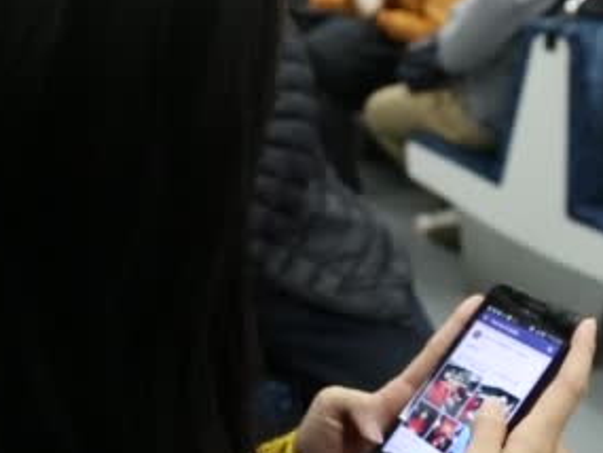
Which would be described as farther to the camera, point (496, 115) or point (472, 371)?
point (496, 115)

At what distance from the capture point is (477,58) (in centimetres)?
250

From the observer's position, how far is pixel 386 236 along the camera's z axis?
4.63 feet

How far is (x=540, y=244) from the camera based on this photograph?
2.43 meters

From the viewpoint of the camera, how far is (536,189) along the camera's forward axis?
2389mm

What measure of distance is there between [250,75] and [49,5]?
10cm

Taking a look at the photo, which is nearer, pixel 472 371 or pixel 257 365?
pixel 257 365

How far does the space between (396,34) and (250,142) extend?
305 centimetres

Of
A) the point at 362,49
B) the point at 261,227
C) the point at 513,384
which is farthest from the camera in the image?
the point at 362,49

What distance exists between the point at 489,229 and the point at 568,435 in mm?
675

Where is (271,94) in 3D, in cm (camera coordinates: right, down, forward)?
(-1, -7, 51)

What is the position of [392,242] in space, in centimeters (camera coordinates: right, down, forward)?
(13, 2, 143)

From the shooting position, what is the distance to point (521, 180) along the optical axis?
2423 millimetres

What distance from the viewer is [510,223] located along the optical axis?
2.49m

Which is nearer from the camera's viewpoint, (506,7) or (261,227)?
(261,227)

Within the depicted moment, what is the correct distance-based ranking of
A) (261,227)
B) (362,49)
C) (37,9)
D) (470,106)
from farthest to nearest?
(362,49) → (470,106) → (261,227) → (37,9)

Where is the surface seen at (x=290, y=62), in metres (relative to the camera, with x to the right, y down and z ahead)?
(-0.01, -0.20, 1.23)

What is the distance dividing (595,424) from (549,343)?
1.40m

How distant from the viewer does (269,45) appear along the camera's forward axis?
49 cm

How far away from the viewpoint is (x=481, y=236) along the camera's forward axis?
2661 mm

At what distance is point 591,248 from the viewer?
7.53 ft

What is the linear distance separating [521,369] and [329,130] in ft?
8.27

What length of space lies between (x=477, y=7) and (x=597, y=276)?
2.25 feet
